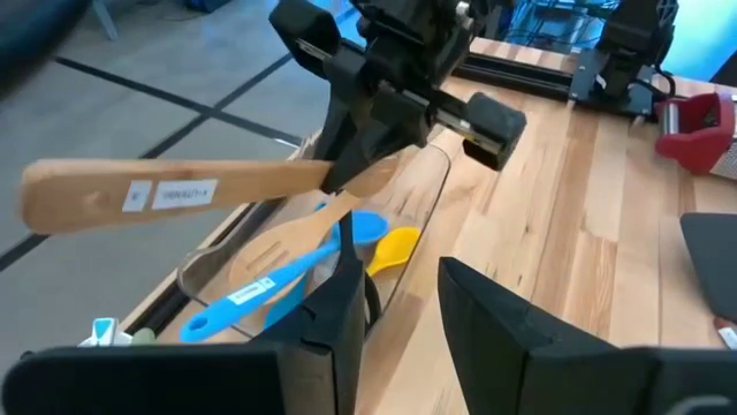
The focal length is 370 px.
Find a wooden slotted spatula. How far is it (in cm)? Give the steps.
Location: (290, 240)
Endpoints: (229, 277), (391, 178)
Span in the image = √((391 − 229)² + (277 − 178)²) = 190 px
True span ≈ 18.3 cm
Distance = focal length × true span ÷ span in the image = 370 × 18.3 ÷ 190 = 35.6 cm
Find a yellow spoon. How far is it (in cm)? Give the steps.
Location: (395, 247)
Endpoints: (377, 244), (407, 259)
Span in the image = √((407 − 377)² + (259 − 244)²) = 34 px
True span ≈ 3.8 cm
Distance = focal length × true span ÷ span in the image = 370 × 3.8 ÷ 34 = 41.4 cm
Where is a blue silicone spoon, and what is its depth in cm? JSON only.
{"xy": [242, 303], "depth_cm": 26.7}
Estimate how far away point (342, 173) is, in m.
0.239
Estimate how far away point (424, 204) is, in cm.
49.2
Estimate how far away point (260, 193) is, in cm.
18.6
